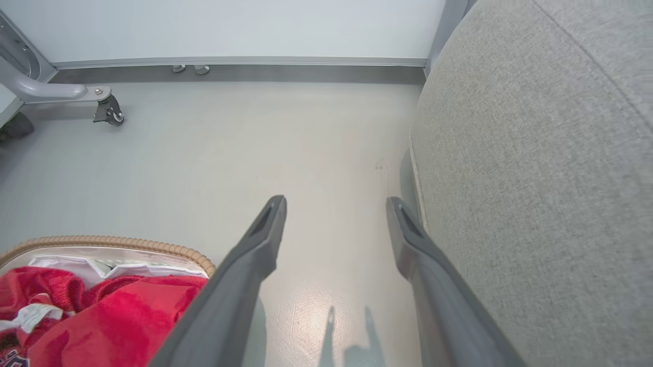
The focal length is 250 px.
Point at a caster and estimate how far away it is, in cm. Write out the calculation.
Location: (109, 112)
Opposite edges: (108, 122), (113, 95)
Size in pixels = √((113 - 108)² + (122 - 95)²) = 27 px
Actual size ≈ 6.2 cm
Distance from the camera = focal length × actual size / size in pixels = 250 × 6.2 / 27 = 57.4 cm
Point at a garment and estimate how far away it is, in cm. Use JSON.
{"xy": [103, 326], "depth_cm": 24.1}
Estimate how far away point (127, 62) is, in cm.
59.0
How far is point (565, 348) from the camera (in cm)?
12.0
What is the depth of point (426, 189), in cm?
30.2
